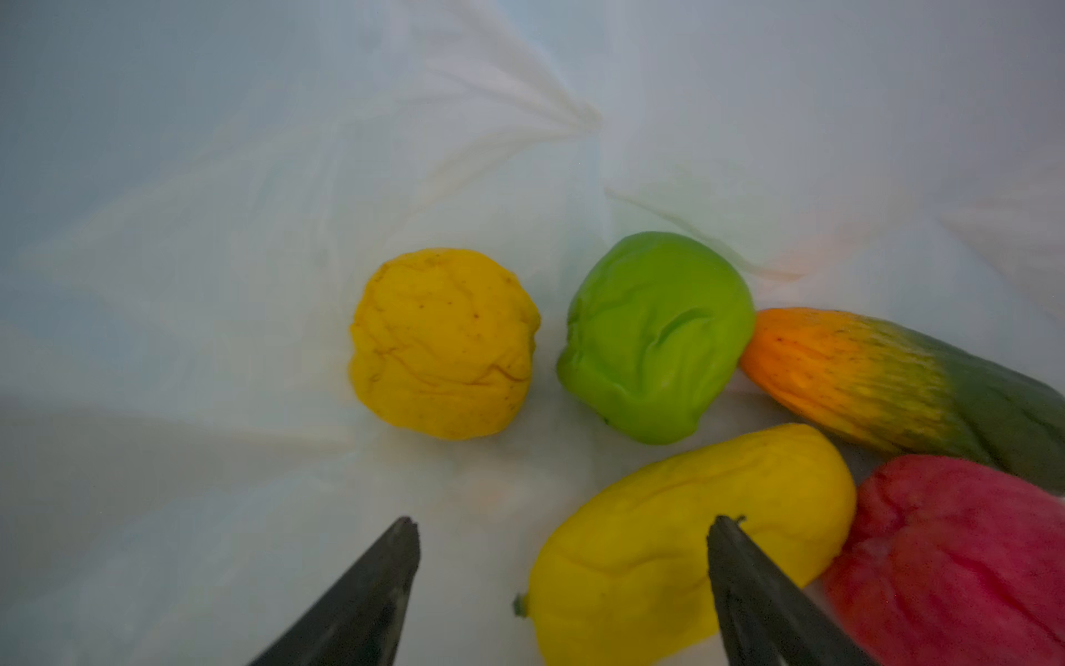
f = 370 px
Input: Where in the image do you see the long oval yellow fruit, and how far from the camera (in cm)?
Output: (652, 564), 11cm
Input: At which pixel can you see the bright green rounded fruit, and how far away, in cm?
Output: (654, 337), 12cm
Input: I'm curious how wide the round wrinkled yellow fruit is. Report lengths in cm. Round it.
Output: Roughly 7cm.
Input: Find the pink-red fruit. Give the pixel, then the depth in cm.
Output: (951, 559), 10cm
